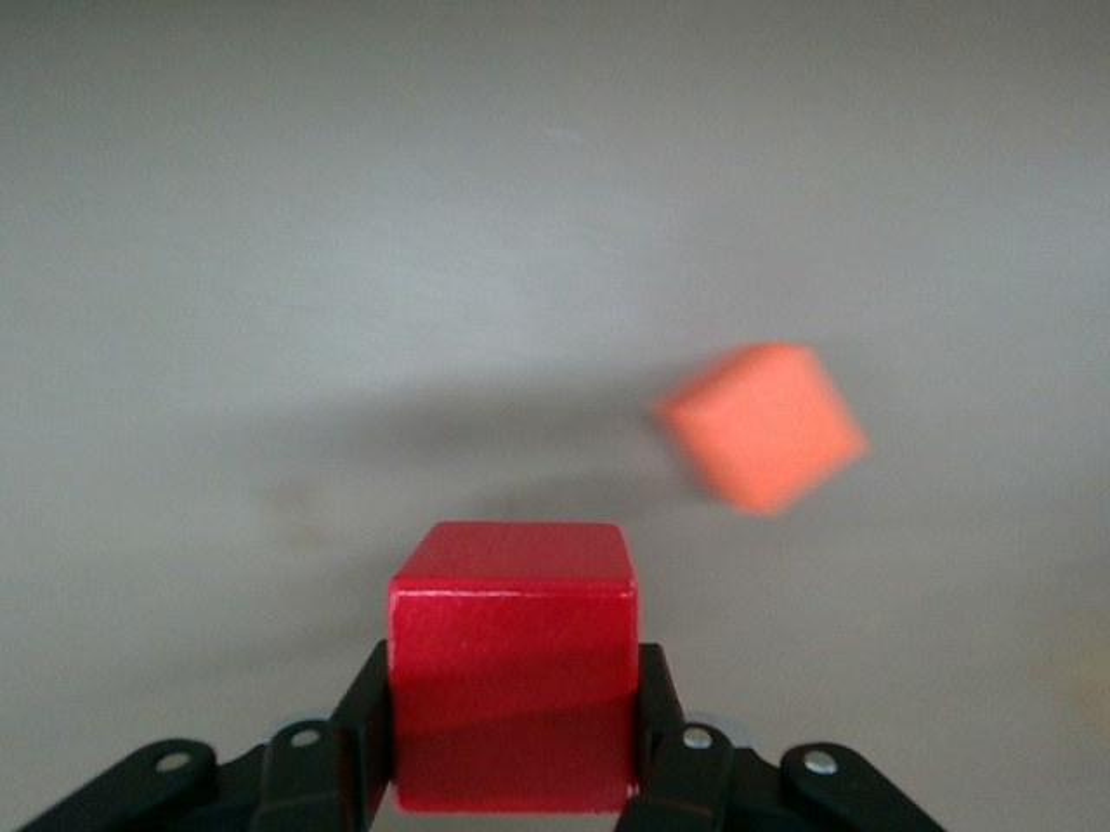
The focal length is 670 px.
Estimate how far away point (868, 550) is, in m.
0.319
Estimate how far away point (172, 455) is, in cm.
27.8
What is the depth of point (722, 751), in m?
0.112
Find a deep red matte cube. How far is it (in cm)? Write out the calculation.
Position in the image: (514, 675)
Edge pixels: (389, 667), (637, 667)
Size in the image = 637 − 389 = 248 px
Actual size ≈ 5.1 cm
Depth = focal length × actual size ÷ size in the image = 670 × 5.1 ÷ 248 = 13.8 cm
